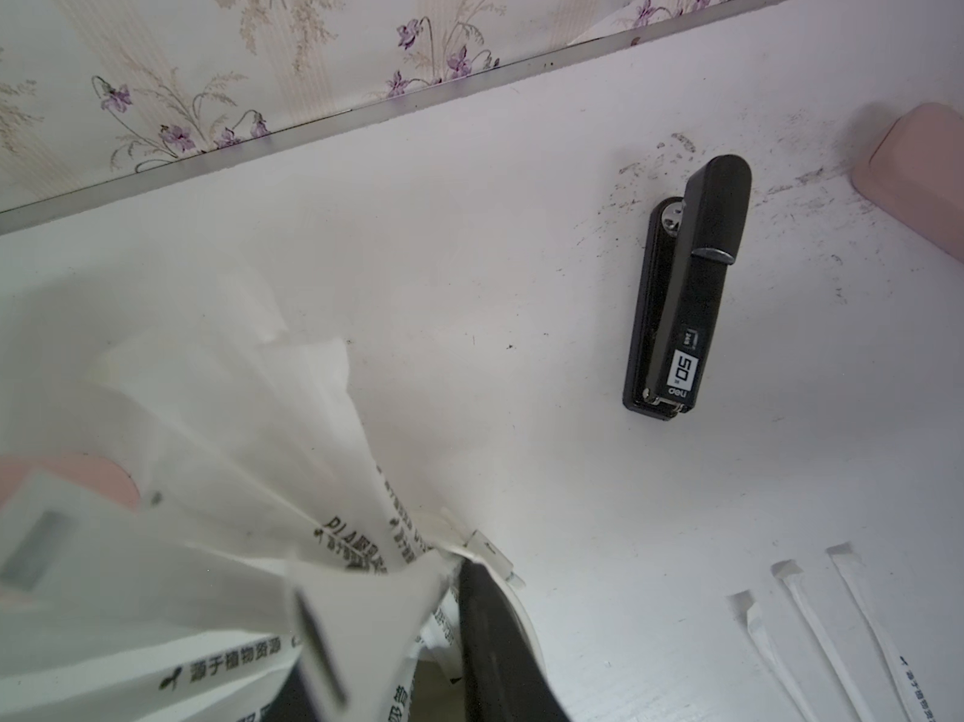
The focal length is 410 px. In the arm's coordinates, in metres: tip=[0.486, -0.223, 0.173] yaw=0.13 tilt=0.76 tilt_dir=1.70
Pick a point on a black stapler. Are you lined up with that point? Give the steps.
Black stapler: pixel (684, 290)
Going straight down, the gripper lands at: (424, 521)
Error right in the image ≈ 0.154 m
Error up in the image ≈ 0.121 m
Image right, in the arm's axes = (cos(yaw), sin(yaw)) = (cos(0.13), sin(0.13)) = (0.992, 0.130)
Image up, in the arm's axes = (-sin(yaw), cos(yaw)) = (-0.130, 0.992)
Move = error right × image right + error up × image up = 0.154 × (0.992, 0.130) + 0.121 × (-0.130, 0.992) = (0.137, 0.140) m
New position = tip + move = (0.486, -0.223) + (0.137, 0.140) = (0.623, -0.083) m
Distance to move = √(0.137² + 0.140²) = 0.196 m
Lined up (within 0.02 m)? 0.196 ≥ 0.02, so no
